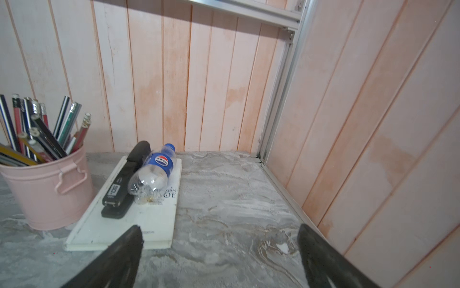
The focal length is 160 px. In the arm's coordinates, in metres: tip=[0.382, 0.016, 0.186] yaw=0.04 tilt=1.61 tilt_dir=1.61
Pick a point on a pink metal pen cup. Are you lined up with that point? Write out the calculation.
Pink metal pen cup: at (49, 189)
Going straight down, the gripper lands: below the image
Offset right in the image ≈ -0.242 m
Offset up in the image ≈ 0.120 m
Image right, in the arm's axes = (cos(yaw), sin(yaw)) = (cos(0.04), sin(0.04)) = (0.999, 0.040)
Image up, in the arm's axes = (-sin(yaw), cos(yaw)) = (-0.040, 0.999)
Move = offset right · image right + offset up · image up = -0.242 · (0.999, 0.040) + 0.120 · (-0.040, 0.999) = (-0.247, 0.110) m
Goal = tip + move = (0.382, 0.016) + (-0.247, 0.110) = (0.135, 0.126) m
Length of the move = √((-0.247)² + 0.110²) = 0.270 m
Lined up (within 0.02 m)? 0.270 ≥ 0.02, so no
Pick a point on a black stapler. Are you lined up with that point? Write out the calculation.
Black stapler: at (124, 184)
Going straight down, the gripper lands: below the image
Offset right in the image ≈ -0.161 m
Offset up in the image ≈ 0.163 m
Image right, in the arm's axes = (cos(yaw), sin(yaw)) = (cos(0.04), sin(0.04)) = (0.999, 0.040)
Image up, in the arm's axes = (-sin(yaw), cos(yaw)) = (-0.040, 0.999)
Move = offset right · image right + offset up · image up = -0.161 · (0.999, 0.040) + 0.163 · (-0.040, 0.999) = (-0.167, 0.156) m
Goal = tip + move = (0.382, 0.016) + (-0.167, 0.156) = (0.215, 0.172) m
Length of the move = √((-0.167)² + 0.156²) = 0.229 m
Lined up (within 0.02 m)? 0.229 ≥ 0.02, so no
